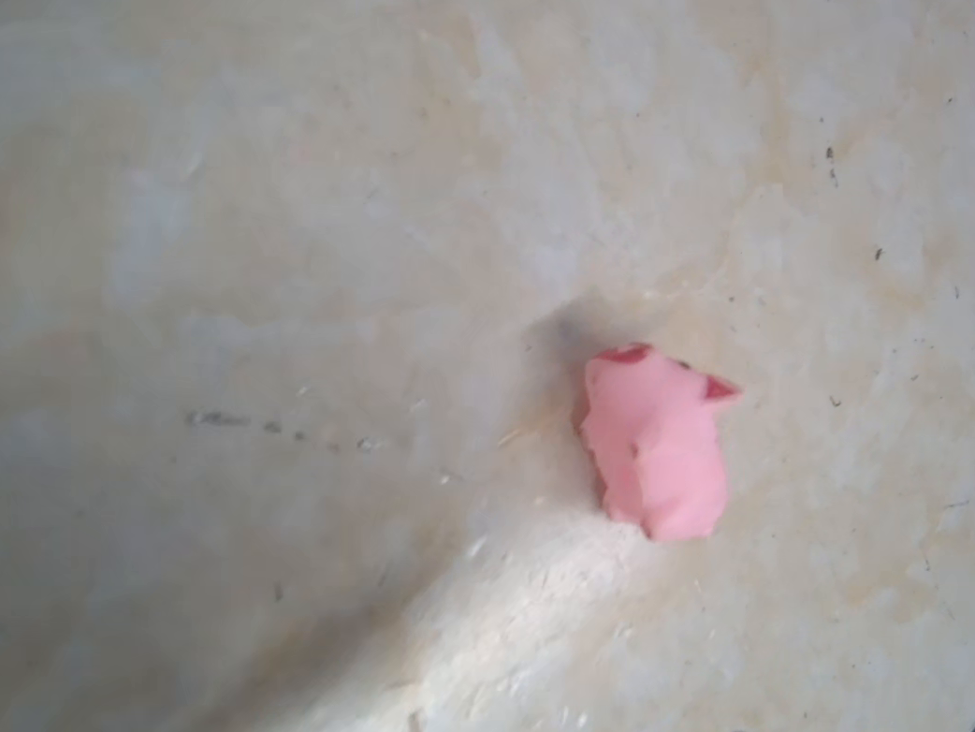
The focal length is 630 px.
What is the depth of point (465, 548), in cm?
14.2
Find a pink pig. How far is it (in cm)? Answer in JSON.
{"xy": [654, 402], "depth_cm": 13.5}
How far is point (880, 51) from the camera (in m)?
0.21
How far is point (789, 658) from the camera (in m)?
0.19
